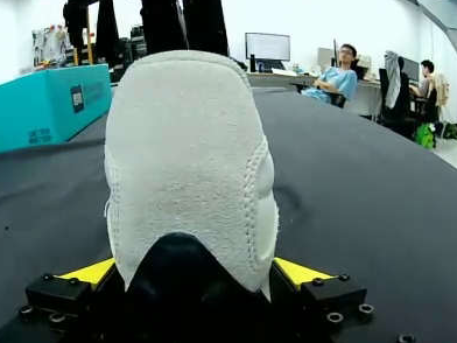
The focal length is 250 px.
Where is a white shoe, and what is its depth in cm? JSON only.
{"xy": [190, 168], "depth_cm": 7.9}
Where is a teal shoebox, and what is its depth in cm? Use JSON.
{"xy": [42, 107], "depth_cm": 35.9}
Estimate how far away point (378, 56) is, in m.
2.864
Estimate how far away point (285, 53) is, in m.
2.845
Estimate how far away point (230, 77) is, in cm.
8.1
